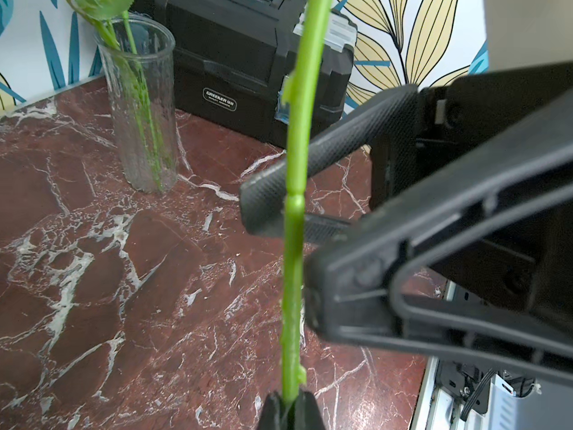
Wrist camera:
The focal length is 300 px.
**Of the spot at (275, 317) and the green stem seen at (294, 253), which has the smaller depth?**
the green stem seen at (294, 253)

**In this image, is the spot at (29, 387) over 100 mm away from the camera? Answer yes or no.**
yes

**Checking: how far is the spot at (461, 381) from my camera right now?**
39.9 cm

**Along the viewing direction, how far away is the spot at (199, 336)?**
36.1 cm

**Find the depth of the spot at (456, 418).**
37.8 cm

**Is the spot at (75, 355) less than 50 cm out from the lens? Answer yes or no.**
yes

